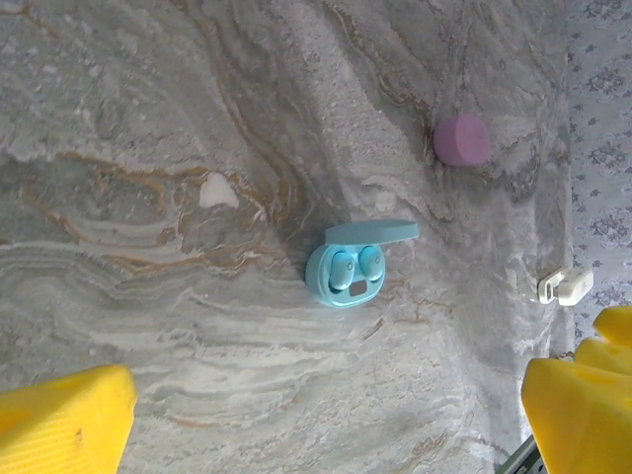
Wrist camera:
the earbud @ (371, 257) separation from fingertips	6 inches
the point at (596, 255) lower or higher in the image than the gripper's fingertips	higher
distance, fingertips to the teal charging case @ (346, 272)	5 inches
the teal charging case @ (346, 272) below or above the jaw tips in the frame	above
